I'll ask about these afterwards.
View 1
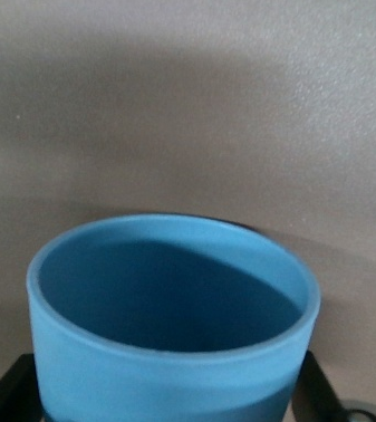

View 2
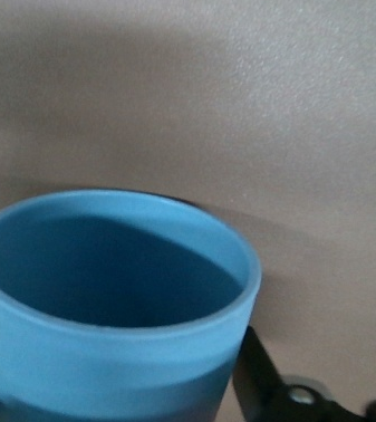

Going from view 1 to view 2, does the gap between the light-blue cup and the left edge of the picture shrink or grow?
shrink
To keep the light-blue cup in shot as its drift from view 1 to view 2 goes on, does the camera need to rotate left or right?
left
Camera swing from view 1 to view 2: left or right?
right
